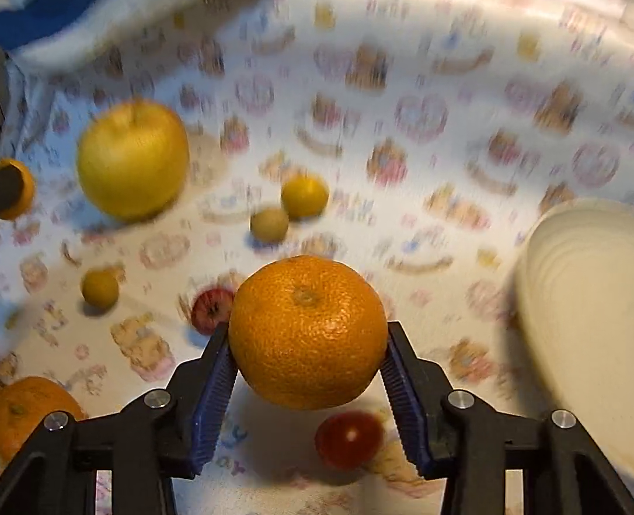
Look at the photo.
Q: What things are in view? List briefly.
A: Fruit, a tomato, a pale dish, patterned cloth, gripper
Q: The small red fruit located at [211, 308]: less than 8 centimetres from camera?
A: no
Q: Camera-to-point at [48, 10] range? Answer in cm. Roughly is fine. Say it as you would aloud.
A: twenty centimetres
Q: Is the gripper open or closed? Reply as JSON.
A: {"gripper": "closed around an object"}
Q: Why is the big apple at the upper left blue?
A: It isn't blue; that apple is yellow.
Q: Compare the depth of the cherry tomato located at [348, 438] and the yellow apple located at [132, 159]. Which is farther?
A: the yellow apple
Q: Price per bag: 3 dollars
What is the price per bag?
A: The price is 3 dollars per bag.
Q: Need depth of the point at [171, 67] from the camera. Answer in cm. Roughly is fine. Say it as you would aloud.
A: twenty-seven centimetres
